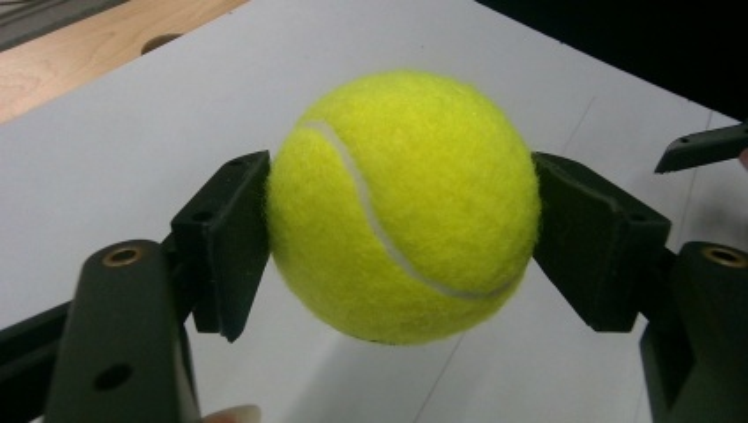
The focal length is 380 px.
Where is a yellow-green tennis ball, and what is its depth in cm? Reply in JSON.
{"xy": [403, 201], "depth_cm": 7.9}
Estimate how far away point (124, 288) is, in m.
0.06
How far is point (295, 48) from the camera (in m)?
0.32
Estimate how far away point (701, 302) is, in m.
0.06
